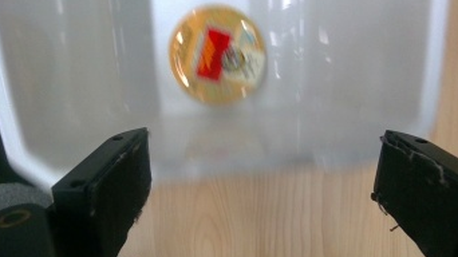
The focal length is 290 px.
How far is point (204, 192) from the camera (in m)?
0.26
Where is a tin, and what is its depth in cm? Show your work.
Location: (218, 54)
Endpoints: (216, 6), (216, 103)
Apparent span = 103 − 6 = 97 px
True span ≈ 7.5 cm
Depth = focal length × true span ÷ apparent span = 290 × 7.5 ÷ 97 = 22.4 cm
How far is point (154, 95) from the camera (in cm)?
23.6
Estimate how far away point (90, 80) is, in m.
0.22
